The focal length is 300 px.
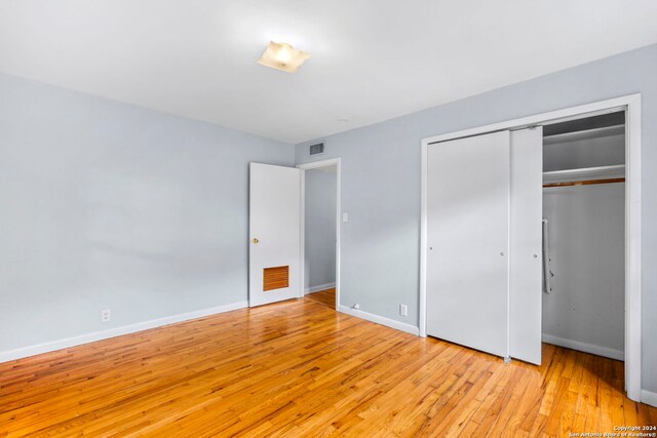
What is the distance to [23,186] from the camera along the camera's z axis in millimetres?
2758

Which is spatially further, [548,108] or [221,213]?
[221,213]

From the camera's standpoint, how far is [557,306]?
312 cm

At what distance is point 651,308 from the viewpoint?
2.13 meters

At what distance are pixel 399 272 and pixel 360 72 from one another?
2.17 m

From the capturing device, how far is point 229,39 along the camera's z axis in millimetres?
2109

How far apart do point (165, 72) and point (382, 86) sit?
1.91m

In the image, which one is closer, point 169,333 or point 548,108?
point 548,108

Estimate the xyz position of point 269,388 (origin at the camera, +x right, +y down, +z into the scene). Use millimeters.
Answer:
(-444, 1274, 2293)

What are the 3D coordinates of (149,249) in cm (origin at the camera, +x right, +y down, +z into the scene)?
(-204, 35, 347)

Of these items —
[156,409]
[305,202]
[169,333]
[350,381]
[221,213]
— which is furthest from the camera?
[305,202]

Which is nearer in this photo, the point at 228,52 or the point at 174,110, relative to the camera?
the point at 228,52

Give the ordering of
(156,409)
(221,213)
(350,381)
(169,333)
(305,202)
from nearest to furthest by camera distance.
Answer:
(156,409)
(350,381)
(169,333)
(221,213)
(305,202)

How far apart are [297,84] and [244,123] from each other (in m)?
1.39

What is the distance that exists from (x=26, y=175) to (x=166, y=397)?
2.38 m

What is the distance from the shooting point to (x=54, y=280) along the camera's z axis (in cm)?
290

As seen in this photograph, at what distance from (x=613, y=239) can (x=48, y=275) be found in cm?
530

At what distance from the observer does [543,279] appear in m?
3.22

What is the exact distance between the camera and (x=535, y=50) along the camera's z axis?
2236 mm

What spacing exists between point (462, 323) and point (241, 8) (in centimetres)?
320

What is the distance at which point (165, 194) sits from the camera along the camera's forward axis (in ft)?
11.8

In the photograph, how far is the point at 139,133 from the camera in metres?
3.40

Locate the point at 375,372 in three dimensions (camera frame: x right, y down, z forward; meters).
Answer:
(0.39, 1.28, 2.53)
